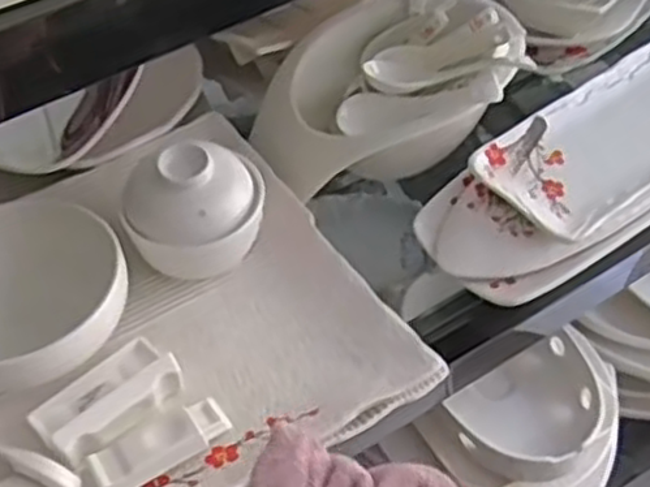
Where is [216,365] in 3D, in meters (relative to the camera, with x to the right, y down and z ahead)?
(-0.080, 0.090, 0.641)

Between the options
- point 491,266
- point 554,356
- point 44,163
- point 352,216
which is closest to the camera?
point 44,163

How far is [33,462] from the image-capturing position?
0.54 meters

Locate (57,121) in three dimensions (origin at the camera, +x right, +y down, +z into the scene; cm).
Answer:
(-21.2, -9.7, 68.6)

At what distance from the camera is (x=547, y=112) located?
2.567 feet

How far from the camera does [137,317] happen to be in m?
0.67

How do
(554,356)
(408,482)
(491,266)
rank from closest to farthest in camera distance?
1. (408,482)
2. (491,266)
3. (554,356)

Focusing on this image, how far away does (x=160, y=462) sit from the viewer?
554mm

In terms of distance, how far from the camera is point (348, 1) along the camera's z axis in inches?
34.55

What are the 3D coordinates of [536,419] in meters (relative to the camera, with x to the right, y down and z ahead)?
(0.200, 0.167, 0.833)

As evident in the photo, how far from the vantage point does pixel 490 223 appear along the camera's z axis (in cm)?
72.7

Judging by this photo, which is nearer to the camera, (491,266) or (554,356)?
(491,266)

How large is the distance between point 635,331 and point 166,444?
0.64m

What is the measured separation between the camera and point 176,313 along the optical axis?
2.207 ft

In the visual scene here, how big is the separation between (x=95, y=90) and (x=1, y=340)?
218mm

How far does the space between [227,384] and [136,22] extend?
4.073 ft

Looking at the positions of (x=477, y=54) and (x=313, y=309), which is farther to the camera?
(x=477, y=54)

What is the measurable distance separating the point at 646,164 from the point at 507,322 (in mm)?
190

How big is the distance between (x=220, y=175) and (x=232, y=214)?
0.03 metres

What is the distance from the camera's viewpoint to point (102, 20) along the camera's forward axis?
1.68 m

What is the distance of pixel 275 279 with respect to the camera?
2.237 feet

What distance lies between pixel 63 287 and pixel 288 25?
36.3cm
